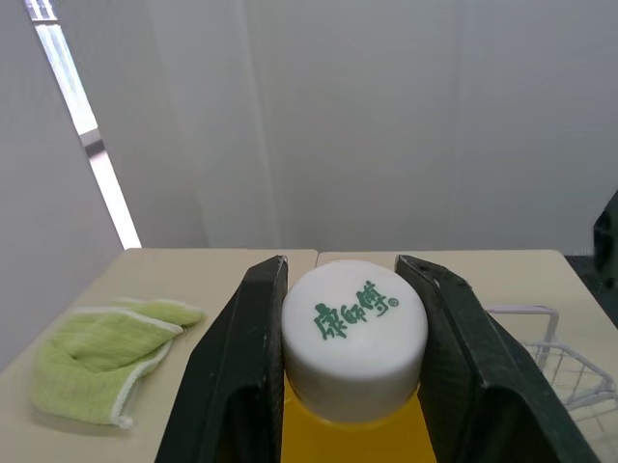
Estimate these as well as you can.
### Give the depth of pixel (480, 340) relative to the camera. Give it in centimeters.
Close to 6.3 cm.

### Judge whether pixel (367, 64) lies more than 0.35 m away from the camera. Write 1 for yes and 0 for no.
1

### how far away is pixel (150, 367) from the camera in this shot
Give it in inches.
Roughly 17.6 in from the viewpoint.

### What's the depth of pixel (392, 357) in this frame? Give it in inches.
2.8 in or so.

